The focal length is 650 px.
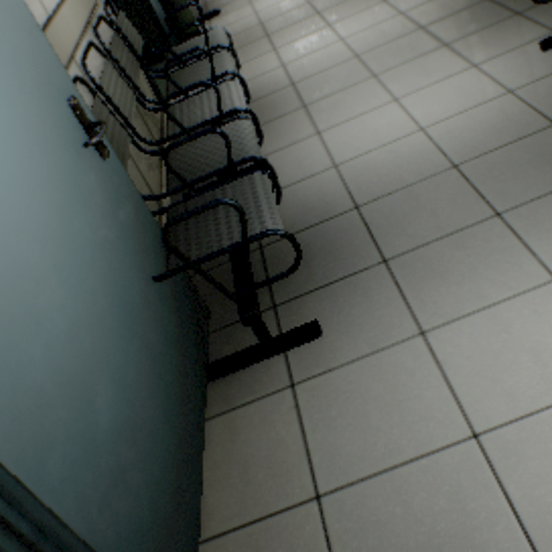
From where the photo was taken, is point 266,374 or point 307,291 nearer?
point 266,374

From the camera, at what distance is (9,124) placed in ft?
5.69

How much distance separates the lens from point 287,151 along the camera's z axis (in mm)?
3922

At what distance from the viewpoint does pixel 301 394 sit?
2270 millimetres

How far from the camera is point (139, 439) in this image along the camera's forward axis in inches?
70.1

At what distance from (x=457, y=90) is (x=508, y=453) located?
2.49 metres

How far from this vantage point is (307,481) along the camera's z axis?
196 centimetres

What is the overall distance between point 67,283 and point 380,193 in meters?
1.80

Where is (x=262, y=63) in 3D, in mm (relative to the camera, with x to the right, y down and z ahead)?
(-89, -1726, 5443)

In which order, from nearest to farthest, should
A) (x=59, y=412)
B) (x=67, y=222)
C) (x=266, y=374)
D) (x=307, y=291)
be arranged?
(x=59, y=412) < (x=67, y=222) < (x=266, y=374) < (x=307, y=291)

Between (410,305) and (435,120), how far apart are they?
1.48 meters

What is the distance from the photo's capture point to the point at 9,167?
1.66 metres

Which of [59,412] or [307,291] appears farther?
[307,291]

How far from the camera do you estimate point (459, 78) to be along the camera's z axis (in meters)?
3.80

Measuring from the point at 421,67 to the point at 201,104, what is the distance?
1.45 metres

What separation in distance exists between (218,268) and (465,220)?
3.89ft

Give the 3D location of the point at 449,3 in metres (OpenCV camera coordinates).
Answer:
(1.31, -2.02, 4.88)

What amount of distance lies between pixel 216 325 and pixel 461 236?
3.59 feet

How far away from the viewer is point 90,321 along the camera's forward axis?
1.76 m

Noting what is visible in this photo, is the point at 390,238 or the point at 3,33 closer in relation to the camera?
the point at 3,33

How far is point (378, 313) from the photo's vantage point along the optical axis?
245 centimetres

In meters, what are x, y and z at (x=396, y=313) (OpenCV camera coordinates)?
(0.46, 0.15, 2.41)

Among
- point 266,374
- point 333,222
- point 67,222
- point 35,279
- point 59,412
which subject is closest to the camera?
point 59,412
